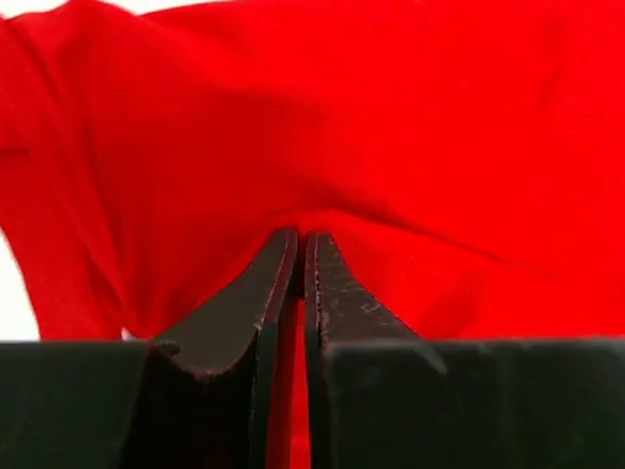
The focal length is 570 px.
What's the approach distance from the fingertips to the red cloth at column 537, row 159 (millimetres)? 19 millimetres
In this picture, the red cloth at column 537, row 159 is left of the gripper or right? Right
